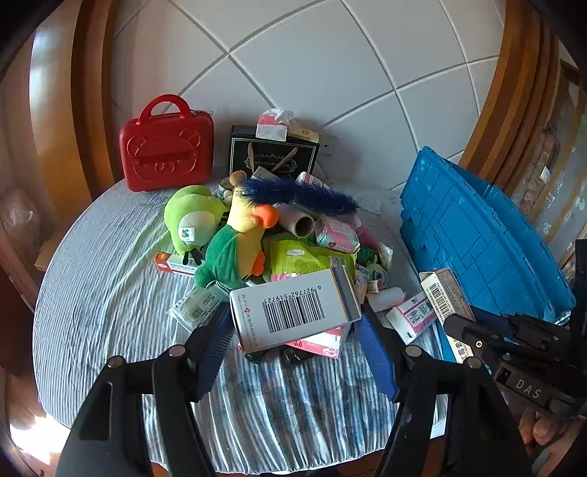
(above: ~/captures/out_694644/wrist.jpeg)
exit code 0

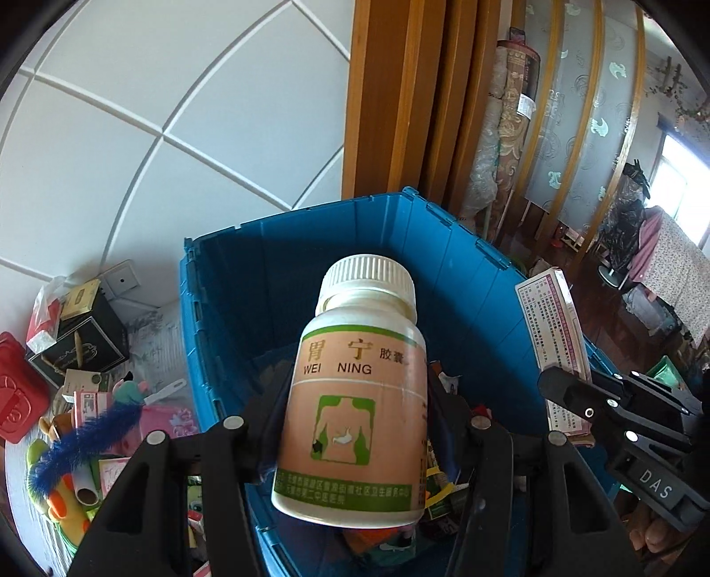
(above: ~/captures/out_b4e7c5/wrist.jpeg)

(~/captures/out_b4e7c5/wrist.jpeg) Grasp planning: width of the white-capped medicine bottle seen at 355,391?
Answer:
0.047 meters.
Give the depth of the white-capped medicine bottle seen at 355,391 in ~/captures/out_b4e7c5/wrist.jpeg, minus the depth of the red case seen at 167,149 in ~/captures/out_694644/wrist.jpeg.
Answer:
-0.454 meters.
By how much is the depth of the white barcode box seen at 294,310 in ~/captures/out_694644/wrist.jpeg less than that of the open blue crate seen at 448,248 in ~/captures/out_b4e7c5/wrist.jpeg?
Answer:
0.327 meters.
